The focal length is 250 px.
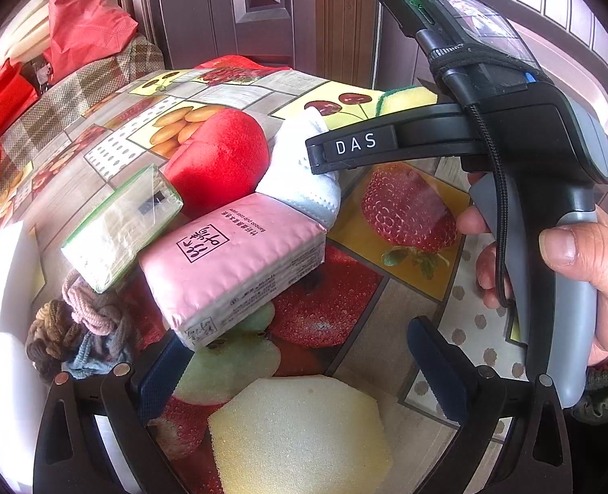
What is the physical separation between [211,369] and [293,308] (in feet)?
0.160

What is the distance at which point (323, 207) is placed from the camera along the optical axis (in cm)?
12.4

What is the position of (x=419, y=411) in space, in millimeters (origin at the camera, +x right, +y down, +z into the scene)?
(51, 72, 84)

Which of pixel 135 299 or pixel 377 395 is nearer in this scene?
pixel 377 395

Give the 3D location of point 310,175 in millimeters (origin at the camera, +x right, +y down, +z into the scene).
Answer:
(3, -37, 124)

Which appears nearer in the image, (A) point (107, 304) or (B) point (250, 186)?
(A) point (107, 304)

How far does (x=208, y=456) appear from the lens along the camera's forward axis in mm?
74

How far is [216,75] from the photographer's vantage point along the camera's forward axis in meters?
0.326

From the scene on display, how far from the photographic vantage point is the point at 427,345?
0.084 metres

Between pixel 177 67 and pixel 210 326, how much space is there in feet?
2.688

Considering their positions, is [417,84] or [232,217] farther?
[417,84]

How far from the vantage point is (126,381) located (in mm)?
56

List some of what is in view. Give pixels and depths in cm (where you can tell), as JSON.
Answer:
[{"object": "folded white cloth", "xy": [303, 176], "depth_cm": 12.4}, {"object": "pink tissue pack", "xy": [234, 266], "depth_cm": 8.9}, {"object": "red plush", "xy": [222, 156], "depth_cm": 11.6}, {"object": "pale yellow sponge", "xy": [303, 444]}, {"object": "green-edged tissue pack", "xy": [120, 225], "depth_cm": 8.6}, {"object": "white box", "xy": [7, 310]}]

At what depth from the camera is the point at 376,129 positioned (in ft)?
0.286

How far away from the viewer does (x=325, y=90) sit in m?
0.259

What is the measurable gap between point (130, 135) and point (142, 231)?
243 mm

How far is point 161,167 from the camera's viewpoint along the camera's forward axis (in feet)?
0.619

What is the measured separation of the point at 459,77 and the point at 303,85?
0.264 meters
